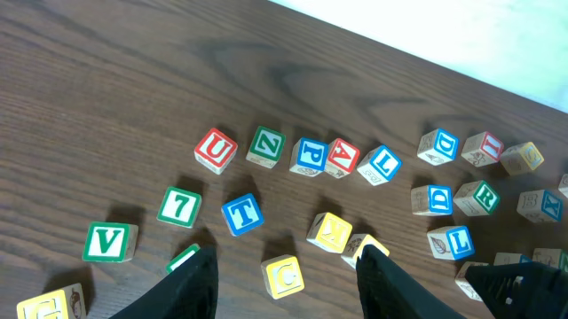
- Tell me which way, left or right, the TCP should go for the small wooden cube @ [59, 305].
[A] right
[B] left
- B
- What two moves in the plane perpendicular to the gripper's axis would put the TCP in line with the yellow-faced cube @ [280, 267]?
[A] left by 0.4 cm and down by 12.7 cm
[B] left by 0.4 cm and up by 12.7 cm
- A
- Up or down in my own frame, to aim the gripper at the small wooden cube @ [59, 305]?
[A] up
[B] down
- B
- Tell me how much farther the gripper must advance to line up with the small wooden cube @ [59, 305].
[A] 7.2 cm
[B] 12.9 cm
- A
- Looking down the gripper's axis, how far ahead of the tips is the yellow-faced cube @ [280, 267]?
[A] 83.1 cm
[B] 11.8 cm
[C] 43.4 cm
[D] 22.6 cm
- B
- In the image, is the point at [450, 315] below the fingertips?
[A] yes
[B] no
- A
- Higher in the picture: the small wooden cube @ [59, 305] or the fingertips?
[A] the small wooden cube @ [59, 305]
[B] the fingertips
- B
